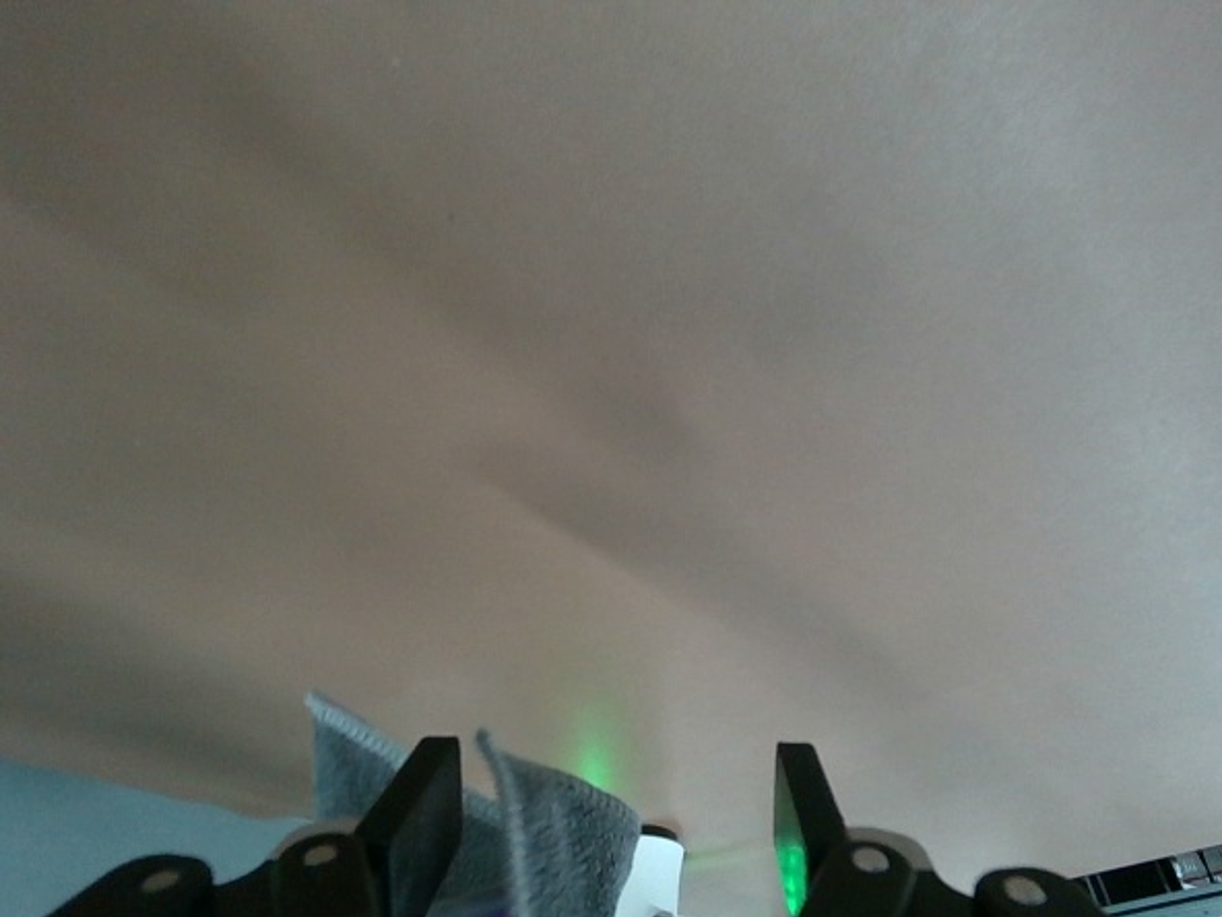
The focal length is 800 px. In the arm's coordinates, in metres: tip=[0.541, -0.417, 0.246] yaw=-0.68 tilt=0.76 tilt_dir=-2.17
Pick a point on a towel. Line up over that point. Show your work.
Towel: pixel (558, 847)
Where the gripper would land: (591, 203)
Error right in the image ≈ -0.014 m
Error up in the image ≈ -0.021 m
Image right, in the arm's axes = (cos(yaw), sin(yaw)) = (cos(-0.68), sin(-0.68)) = (0.778, -0.629)
Image up, in the arm's axes = (-sin(yaw), cos(yaw)) = (0.629, 0.778)
Move = error right * image right + error up * image up = -0.014 * (0.778, -0.629) + (-0.021) * (0.629, 0.778) = (-0.024, -0.008) m
Goal = tip + move = (0.541, -0.417) + (-0.024, -0.008) = (0.517, -0.425) m
Distance to move = sqrt((-0.024)^2 + (-0.008)^2) = 0.025 m
Lined up already (within 0.02 m)? 0.025 >= 0.02, so no
